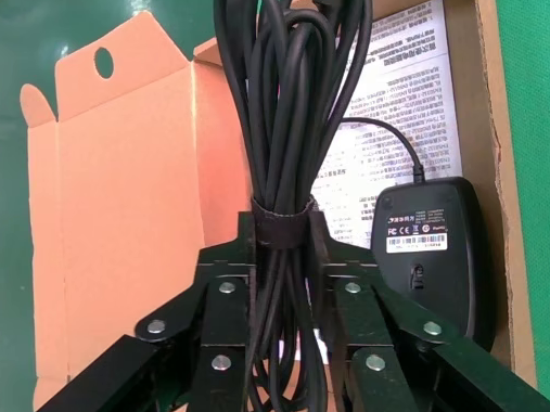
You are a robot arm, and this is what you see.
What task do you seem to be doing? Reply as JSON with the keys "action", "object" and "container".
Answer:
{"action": "packing or unpacking", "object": "bundled black cable", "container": "open cardboard box"}
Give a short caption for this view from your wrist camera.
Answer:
Gripper holding a bundled black cable over an open box
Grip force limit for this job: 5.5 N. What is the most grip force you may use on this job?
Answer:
5.5 N
For this photo, is the spot at pixel (478, 126) or the spot at pixel (302, 308) closer to the camera?
Answer:
the spot at pixel (302, 308)
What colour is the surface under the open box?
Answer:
Green
